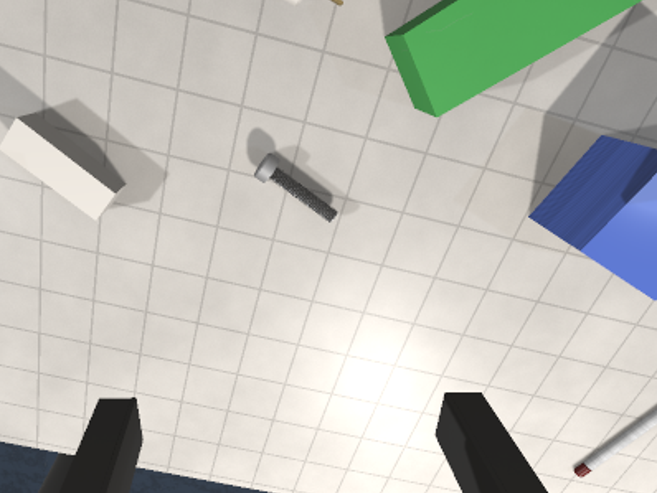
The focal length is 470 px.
As the crow flies, the bolt at (293, 187) to the block at (61, 165) is 12.0 cm.
From the lens, the pen at (634, 432) is about 35.6 cm away.
The distance between the camera and the cube at (639, 213) comes out to 24.1 cm.
The block at (61, 165) sits 23.1 cm from the camera.
The estimated depth of the bolt at (293, 187) from the camera is 26.0 cm.
Along the camera's viewing axis, the point at (101, 175) is 24.3 cm out.
Looking through the camera, the point at (164, 167) is about 25.8 cm away.
From the lens, the point at (208, 310) is about 29.3 cm away.
